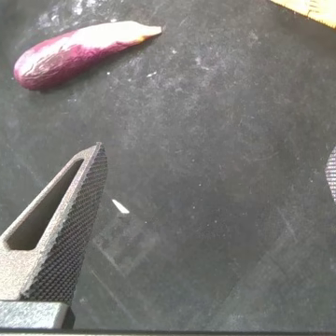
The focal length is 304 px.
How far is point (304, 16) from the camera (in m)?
0.311
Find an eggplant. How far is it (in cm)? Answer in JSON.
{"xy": [79, 51], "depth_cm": 33.2}
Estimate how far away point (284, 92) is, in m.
0.293
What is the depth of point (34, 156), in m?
0.342
